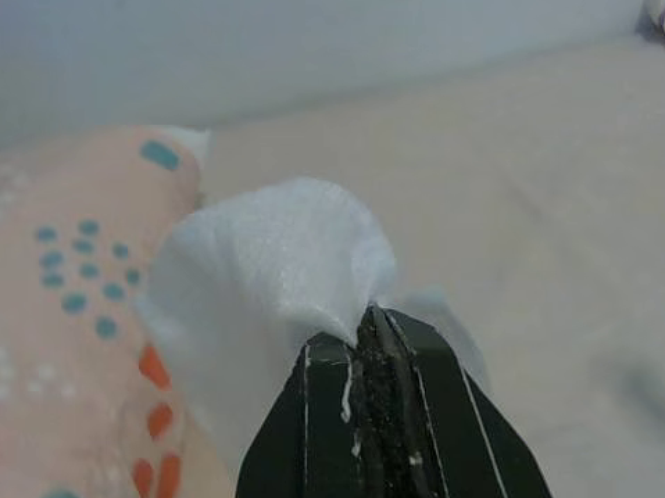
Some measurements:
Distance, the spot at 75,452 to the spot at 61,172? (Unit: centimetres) ~24.1cm
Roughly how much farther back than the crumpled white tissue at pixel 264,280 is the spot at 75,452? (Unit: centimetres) ~16.5cm
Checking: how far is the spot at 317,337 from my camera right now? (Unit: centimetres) ~9.0cm
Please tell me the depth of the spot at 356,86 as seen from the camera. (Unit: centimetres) ~86.5cm
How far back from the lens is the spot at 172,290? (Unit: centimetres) ~14.3cm
